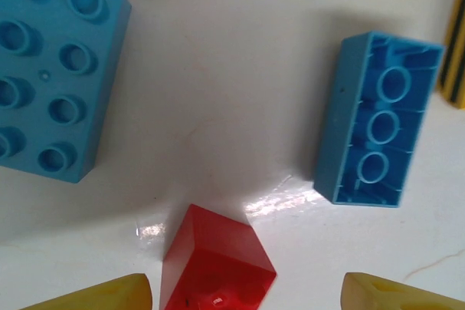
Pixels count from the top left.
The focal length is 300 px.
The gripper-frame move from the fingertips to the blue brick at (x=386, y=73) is 0.053 m right, 0.058 m up and 0.049 m forward.
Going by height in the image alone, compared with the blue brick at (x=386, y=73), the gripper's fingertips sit lower.
